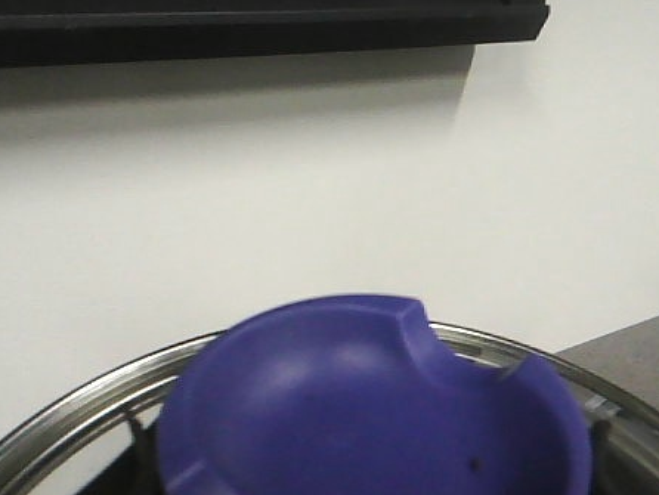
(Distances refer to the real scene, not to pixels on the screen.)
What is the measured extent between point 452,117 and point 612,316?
299 mm

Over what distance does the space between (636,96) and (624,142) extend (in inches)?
1.67

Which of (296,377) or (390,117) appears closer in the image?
(296,377)

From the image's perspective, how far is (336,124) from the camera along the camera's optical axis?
0.52m

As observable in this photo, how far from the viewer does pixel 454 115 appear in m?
0.57

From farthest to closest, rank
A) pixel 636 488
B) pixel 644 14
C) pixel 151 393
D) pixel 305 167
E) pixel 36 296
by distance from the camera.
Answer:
1. pixel 644 14
2. pixel 305 167
3. pixel 36 296
4. pixel 151 393
5. pixel 636 488

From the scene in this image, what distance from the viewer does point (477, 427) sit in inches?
4.41

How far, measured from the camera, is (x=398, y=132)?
547mm

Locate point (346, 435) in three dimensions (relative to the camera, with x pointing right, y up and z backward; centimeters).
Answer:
(0.3, -2.9, -11.4)

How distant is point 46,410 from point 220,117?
0.33 meters

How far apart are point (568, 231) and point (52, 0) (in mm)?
472

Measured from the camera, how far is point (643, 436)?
167 mm

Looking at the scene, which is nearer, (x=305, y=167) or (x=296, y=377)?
(x=296, y=377)

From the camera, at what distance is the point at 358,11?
1.429 ft

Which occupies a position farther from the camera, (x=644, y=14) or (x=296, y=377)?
(x=644, y=14)

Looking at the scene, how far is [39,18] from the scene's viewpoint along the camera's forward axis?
13.90 inches

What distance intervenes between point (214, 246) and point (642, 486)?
424 millimetres

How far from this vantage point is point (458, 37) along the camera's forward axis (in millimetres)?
481

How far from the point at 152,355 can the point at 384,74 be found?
1.256 feet

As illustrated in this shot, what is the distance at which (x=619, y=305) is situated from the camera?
72.3 cm

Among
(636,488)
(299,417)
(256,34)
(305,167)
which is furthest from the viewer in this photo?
(305,167)

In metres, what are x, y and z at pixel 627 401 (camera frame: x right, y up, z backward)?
(0.073, -0.038, -0.175)

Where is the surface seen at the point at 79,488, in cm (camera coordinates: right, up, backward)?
(-2.8, -2.7, -8.5)
